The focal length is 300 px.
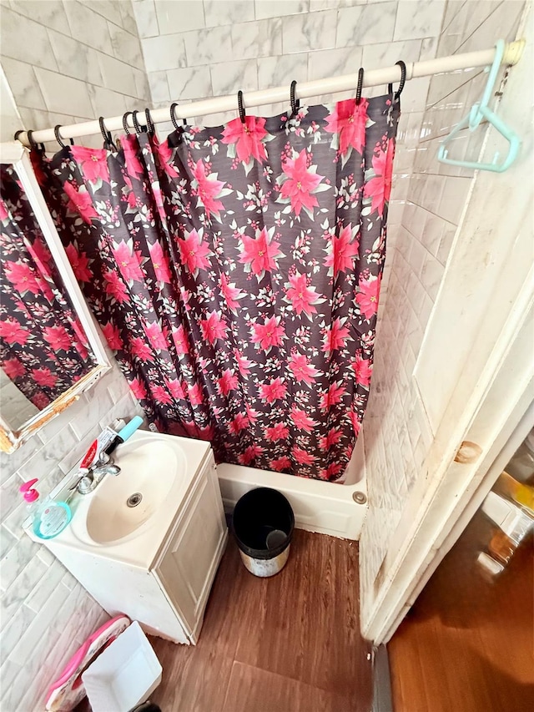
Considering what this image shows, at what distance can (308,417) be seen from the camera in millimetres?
1284

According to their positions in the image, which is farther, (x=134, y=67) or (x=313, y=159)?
(x=134, y=67)

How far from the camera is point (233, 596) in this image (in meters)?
1.37

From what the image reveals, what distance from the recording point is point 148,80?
1400 millimetres

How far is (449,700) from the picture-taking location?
927 millimetres

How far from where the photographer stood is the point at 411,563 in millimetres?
869

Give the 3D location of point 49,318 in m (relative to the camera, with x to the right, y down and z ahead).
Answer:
(-0.70, -0.12, 0.98)

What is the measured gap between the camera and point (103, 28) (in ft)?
3.68

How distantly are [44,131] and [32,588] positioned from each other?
1.36m

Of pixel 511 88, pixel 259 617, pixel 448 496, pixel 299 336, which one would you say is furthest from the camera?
pixel 259 617

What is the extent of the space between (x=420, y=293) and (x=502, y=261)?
56 cm

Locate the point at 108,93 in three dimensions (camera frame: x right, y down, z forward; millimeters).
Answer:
(-611, -1012, 1176)

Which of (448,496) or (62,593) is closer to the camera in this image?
(448,496)

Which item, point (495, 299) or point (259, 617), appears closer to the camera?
point (495, 299)

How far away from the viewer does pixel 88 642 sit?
1128 millimetres

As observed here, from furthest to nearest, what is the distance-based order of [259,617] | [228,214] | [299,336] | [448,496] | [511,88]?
[259,617] → [299,336] → [228,214] → [448,496] → [511,88]

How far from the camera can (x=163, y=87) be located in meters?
1.40

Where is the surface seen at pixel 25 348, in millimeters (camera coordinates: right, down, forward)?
(-727, -23, 917)

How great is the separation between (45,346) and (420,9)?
5.89 feet

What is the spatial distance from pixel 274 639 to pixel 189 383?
1102 millimetres

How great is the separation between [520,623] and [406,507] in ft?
1.38

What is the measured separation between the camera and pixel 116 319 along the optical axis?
46.1 inches

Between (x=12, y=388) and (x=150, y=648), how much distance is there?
3.66 ft
